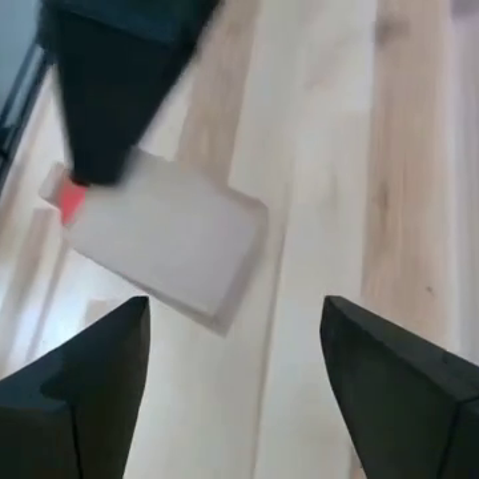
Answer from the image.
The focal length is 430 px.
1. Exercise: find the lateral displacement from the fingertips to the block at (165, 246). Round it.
From here, 2 centimetres to the left.
